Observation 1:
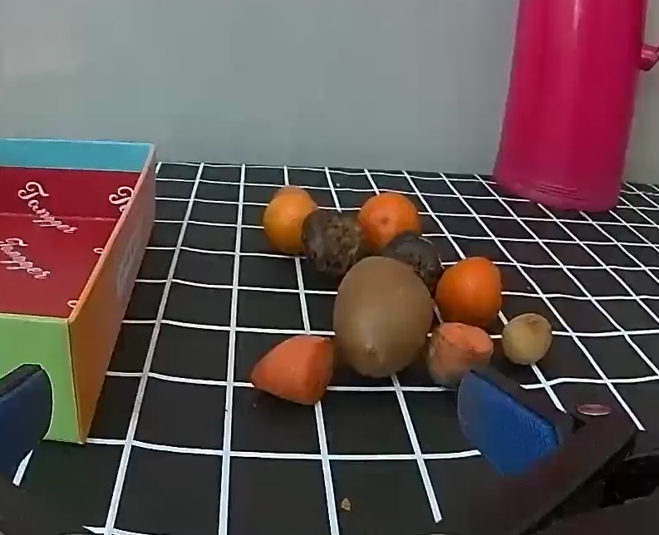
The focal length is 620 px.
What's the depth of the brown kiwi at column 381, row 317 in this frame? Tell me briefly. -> 28.0 cm or so.
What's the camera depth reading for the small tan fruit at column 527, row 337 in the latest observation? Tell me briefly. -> Roughly 30.7 cm from the viewpoint.
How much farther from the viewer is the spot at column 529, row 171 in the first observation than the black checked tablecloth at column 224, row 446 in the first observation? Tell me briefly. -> Just about 32.4 cm.
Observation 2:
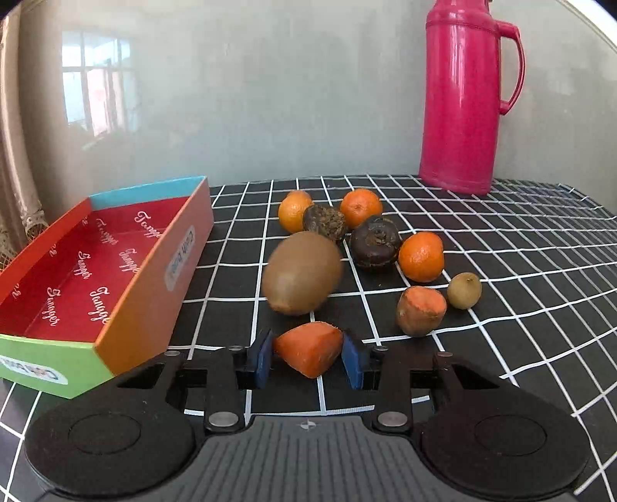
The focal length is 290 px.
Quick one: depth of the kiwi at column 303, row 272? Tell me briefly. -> The kiwi at column 303, row 272 sits about 17.7 cm away.
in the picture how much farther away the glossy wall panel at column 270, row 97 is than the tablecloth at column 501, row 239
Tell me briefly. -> About 13.0 cm.
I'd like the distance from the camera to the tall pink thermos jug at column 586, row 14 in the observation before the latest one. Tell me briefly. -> It's about 49.2 cm away.
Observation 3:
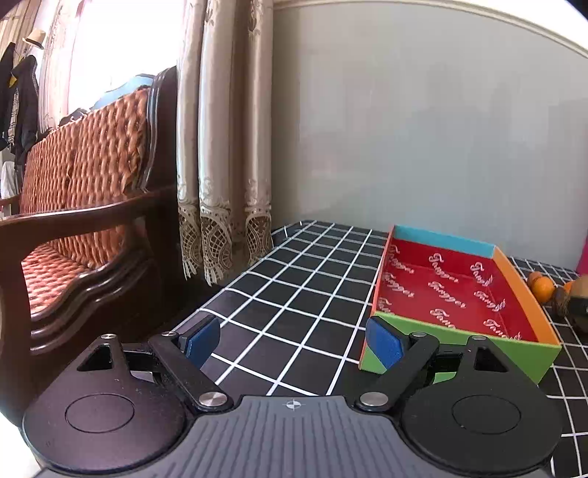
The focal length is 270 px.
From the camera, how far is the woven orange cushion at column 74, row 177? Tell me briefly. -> Maybe 70.5 cm.
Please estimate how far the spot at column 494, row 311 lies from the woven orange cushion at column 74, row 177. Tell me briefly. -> It's about 116.3 cm.
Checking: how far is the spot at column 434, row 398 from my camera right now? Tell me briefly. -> Its depth is about 5.6 cm.
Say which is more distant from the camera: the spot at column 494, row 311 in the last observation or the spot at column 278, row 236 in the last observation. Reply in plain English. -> Probably the spot at column 278, row 236 in the last observation.
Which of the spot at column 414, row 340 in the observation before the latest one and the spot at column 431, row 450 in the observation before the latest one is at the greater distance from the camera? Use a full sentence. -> The spot at column 414, row 340 in the observation before the latest one is further away.
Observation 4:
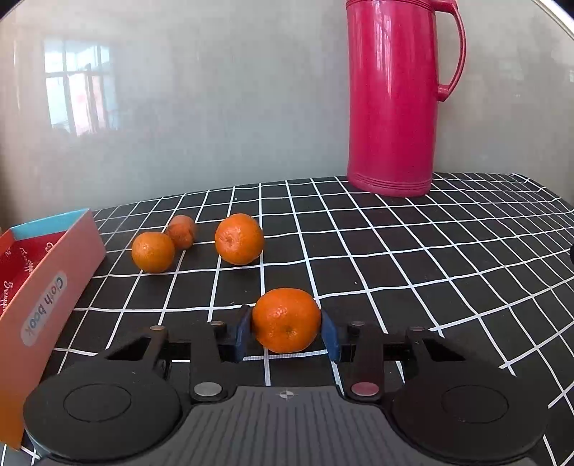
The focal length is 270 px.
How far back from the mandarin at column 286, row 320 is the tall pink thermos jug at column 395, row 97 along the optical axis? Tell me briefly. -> The gap is 15.4 cm.
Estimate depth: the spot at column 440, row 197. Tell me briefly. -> The depth is 34.0 cm.
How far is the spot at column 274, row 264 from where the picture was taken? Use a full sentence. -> The camera is 23.2 cm from the spot at column 274, row 264.
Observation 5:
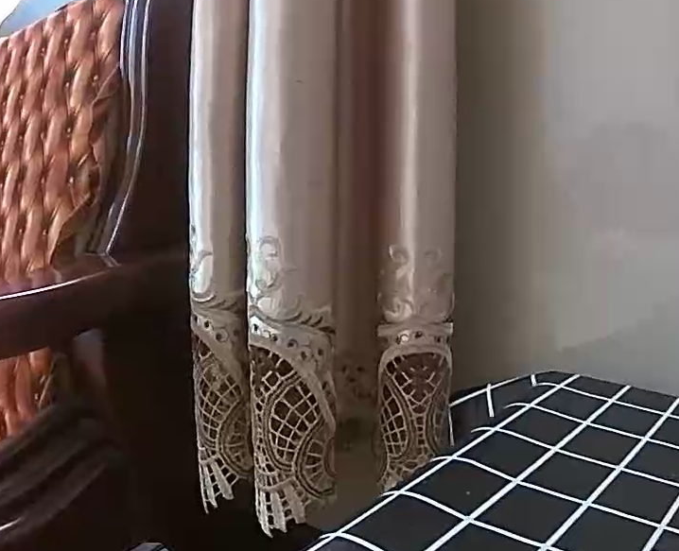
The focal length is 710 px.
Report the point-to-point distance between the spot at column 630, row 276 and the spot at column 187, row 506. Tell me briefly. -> Estimated: 43.4 cm.
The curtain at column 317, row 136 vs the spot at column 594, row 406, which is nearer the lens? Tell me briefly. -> That would be the spot at column 594, row 406.
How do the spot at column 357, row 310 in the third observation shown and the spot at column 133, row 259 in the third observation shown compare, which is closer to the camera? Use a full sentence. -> That would be the spot at column 357, row 310 in the third observation shown.
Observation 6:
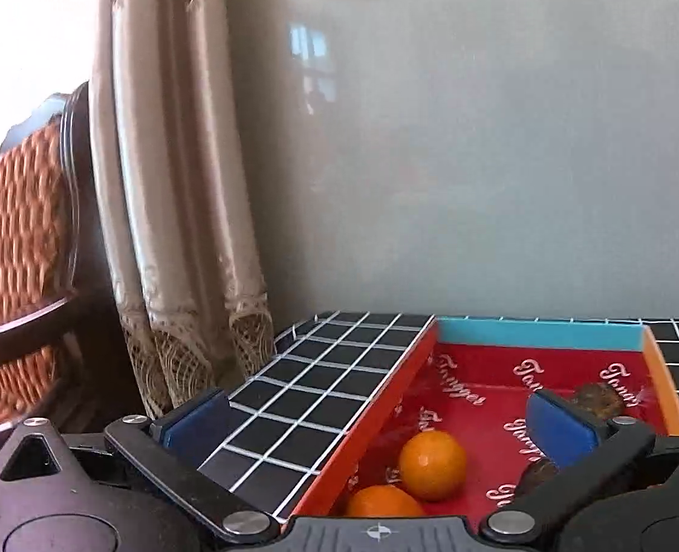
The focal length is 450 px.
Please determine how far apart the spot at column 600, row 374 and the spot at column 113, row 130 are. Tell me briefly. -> About 58.4 cm, straight-line.
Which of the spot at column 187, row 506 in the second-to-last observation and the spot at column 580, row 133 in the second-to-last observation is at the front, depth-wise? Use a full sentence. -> It looks like the spot at column 580, row 133 in the second-to-last observation is nearer.
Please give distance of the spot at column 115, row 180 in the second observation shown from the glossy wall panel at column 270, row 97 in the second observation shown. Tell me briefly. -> They're about 33.0 cm apart.
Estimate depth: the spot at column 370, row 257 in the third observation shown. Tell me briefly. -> 41.8 cm or so.
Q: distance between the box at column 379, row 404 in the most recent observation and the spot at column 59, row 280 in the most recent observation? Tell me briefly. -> It's about 59.3 cm.
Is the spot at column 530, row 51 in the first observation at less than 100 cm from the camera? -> Yep.
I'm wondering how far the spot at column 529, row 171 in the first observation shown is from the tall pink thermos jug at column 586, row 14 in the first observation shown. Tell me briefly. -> Close to 15.8 cm.
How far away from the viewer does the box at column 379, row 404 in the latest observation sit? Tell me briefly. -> 24.6 cm from the camera.
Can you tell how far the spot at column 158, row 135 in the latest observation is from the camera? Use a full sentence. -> The camera is 50.2 cm from the spot at column 158, row 135 in the latest observation.
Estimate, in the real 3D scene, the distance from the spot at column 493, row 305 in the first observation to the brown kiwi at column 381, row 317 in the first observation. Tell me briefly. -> Just about 8.4 cm.
